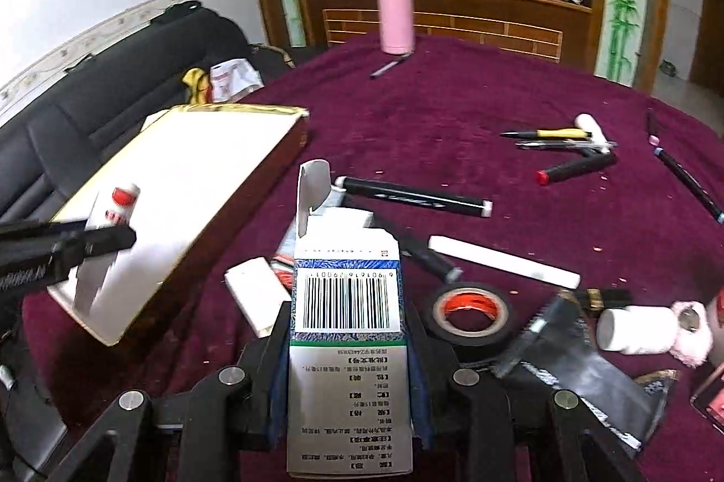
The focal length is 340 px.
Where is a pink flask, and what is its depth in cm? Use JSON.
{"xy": [395, 18], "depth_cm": 55.7}
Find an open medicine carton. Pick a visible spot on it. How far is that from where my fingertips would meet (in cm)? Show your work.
Where the fingertips would meet: pixel (347, 317), depth ≈ 12.9 cm
Open medicine carton: pixel (350, 339), depth ≈ 9.5 cm
Forward = object depth - fingertip depth = 9.5 - 12.9 = -3.4 cm
Right of the fingertips ≈ 0.1 cm
Down from the fingertips ≈ -0.3 cm
Distance = sqrt(forward^2 + right^2 + down^2) = sqrt((-3.4)^2 + 0.1^2 + (-0.3)^2) = 3.4 cm
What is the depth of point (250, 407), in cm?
7.0
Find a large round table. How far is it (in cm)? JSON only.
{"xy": [461, 96], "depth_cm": 46.2}
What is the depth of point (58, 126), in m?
0.794
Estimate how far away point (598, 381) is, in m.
0.141
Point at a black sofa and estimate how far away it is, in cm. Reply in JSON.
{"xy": [90, 118], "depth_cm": 88.7}
